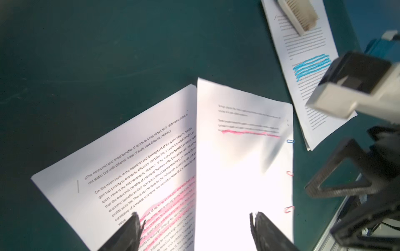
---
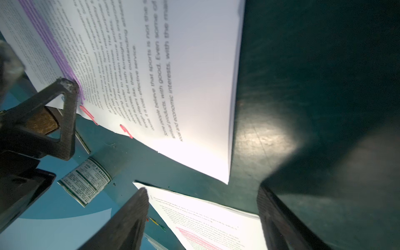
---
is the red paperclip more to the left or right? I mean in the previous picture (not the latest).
right
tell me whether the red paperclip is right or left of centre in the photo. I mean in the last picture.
left
